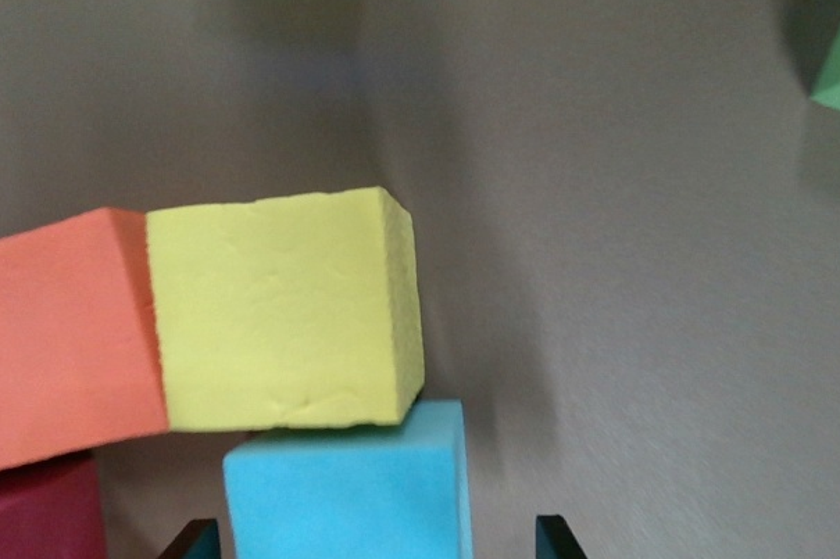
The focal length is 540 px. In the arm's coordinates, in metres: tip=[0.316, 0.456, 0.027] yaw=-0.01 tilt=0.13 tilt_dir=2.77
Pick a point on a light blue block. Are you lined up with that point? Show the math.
Light blue block: pixel (353, 540)
Going straight down, the gripper lands at: (378, 523)
Gap right in the image ≈ 0.000 m
Gap up in the image ≈ 0.009 m (measured in the arm's xy plane; from this camera angle, the point appears below the landing spot)
Image right, in the arm's axes = (cos(yaw), sin(yaw)) = (cos(-0.01), sin(-0.01)) = (1.000, -0.010)
Image up, in the arm's axes = (-sin(yaw), cos(yaw)) = (0.010, 1.000)
Move = gap right * image right + gap up * image up = 0.000 * (1.000, -0.010) + 0.009 * (0.010, 1.000) = (0.000, 0.009) m
New position = tip + move = (0.316, 0.456) + (0.000, 0.009) = (0.316, 0.465) m
Length of the move = sqrt(0.000^2 + 0.009^2) = 0.009 m
Lined up (within 0.02 m)? 0.009 < 0.02, so yes
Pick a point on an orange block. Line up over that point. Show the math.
Orange block: pixel (64, 368)
Going straight down, the gripper lands at: (378, 523)
Gap right in the image ≈ -0.084 m
Gap up in the image ≈ 0.050 m
Image right, in the arm's axes = (cos(yaw), sin(yaw)) = (cos(-0.01), sin(-0.01)) = (1.000, -0.010)
Image up, in the arm's axes = (-sin(yaw), cos(yaw)) = (0.010, 1.000)
Move = gap right * image right + gap up * image up = -0.084 * (1.000, -0.010) + 0.050 * (0.010, 1.000) = (-0.084, 0.051) m
New position = tip + move = (0.316, 0.456) + (-0.084, 0.051) = (0.232, 0.507) m
Length of the move = sqrt((-0.084)^2 + 0.051^2) = 0.098 m
Lined up already (within 0.02 m)? 0.098 >= 0.02, so no
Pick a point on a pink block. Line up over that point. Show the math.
Pink block: pixel (36, 534)
Going straight down, the gripper lands at: (378, 523)
Gap right in the image ≈ -0.111 m
Gap up in the image ≈ -0.007 m
Image right, in the arm's axes = (cos(yaw), sin(yaw)) = (cos(-0.01), sin(-0.01)) = (1.000, -0.010)
Image up, in the arm's axes = (-sin(yaw), cos(yaw)) = (0.010, 1.000)
Move = gap right * image right + gap up * image up = -0.111 * (1.000, -0.010) + (-0.007) * (0.010, 1.000) = (-0.111, -0.006) m
New position = tip + move = (0.316, 0.456) + (-0.111, -0.006) = (0.205, 0.450) m
Length of the move = sqrt((-0.111)^2 + (-0.006)^2) = 0.111 m
Lined up already (within 0.02 m)? 0.111 >= 0.02, so no
